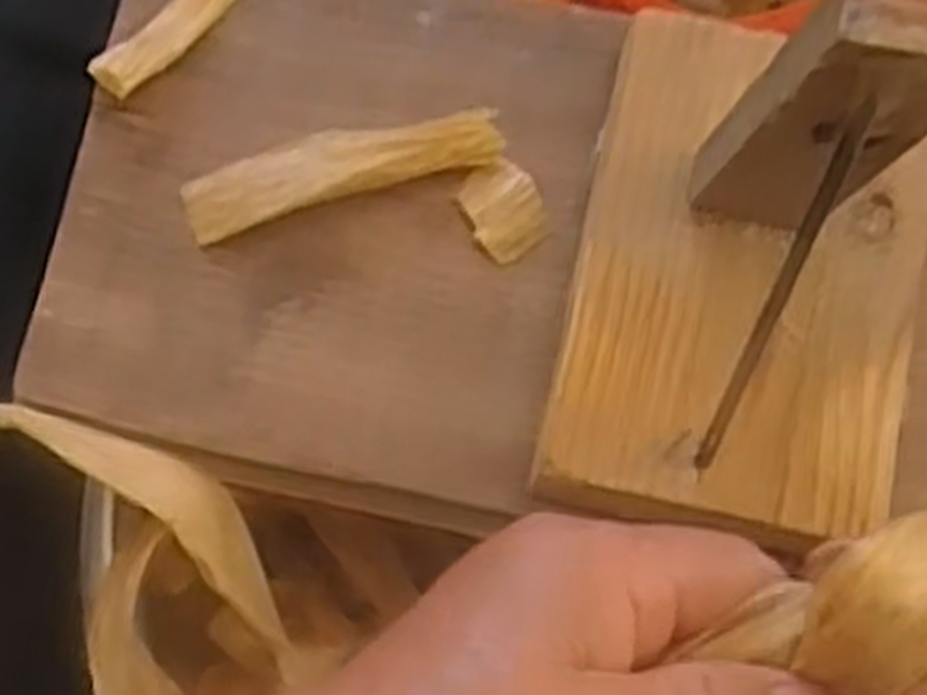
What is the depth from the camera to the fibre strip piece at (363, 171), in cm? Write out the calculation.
Edge pixels: (185, 214), (496, 123)
Real span across the view ≈ 9.1 cm
Apparent span = √((496 - 185)² + (214 - 123)²) = 324 px
Focal length ≈ 1330 px
Depth = focal length · real span / apparent span = 1330 · 9.1 / 324 = 37.4 cm
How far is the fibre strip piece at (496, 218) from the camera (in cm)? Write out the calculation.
Edge pixels: (475, 169), (517, 260)
Real span across the view ≈ 2.8 cm
Apparent span = √((517 - 475)² + (260 - 169)²) = 100 px
Depth = focal length · real span / apparent span = 1330 · 2.8 / 100 = 37.2 cm
